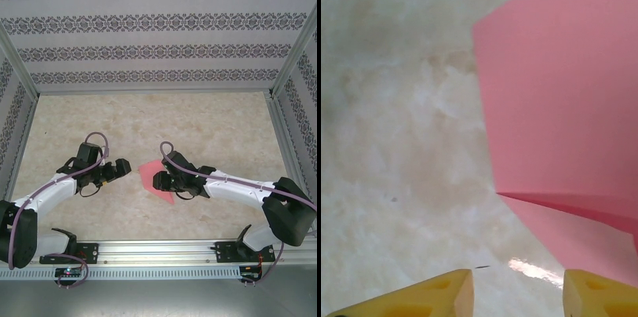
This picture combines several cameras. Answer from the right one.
Q: Tell me how to nudge the arm so it's aiming right at the paper at [572, 109].
A: 2.7 centimetres right / 3.1 centimetres up
Q: Still short of the paper at [572, 109] after the jaws advance 4 centimetres straight ahead? True or false?
A: true
